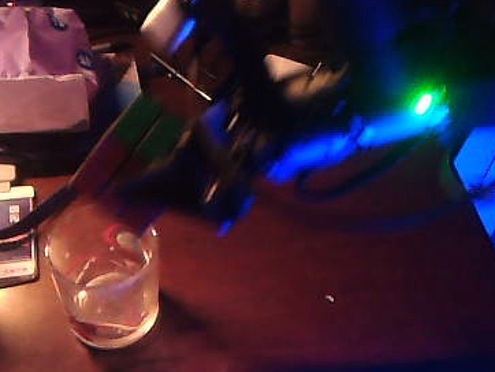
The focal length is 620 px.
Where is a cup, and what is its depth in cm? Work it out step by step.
Location: (104, 260)
Edge pixels: (52, 274), (157, 274)
Span in pixels = 157 - 52 = 105 px
True span ≈ 7.6 cm
Distance = focal length · true span / span in pixels = 620 · 7.6 / 105 = 44.9 cm
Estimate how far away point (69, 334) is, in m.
0.501
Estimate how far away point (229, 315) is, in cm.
52.3
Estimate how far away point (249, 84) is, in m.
0.372
